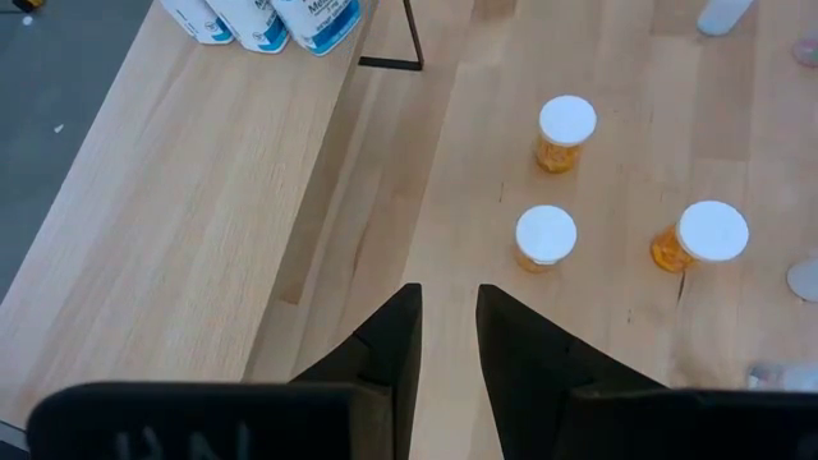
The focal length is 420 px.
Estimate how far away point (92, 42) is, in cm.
175.2
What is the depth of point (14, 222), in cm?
153.4
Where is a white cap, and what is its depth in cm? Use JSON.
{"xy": [546, 229], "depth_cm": 32.0}
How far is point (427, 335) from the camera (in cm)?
37.6
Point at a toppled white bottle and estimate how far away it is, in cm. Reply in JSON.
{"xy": [320, 19], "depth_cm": 27.7}
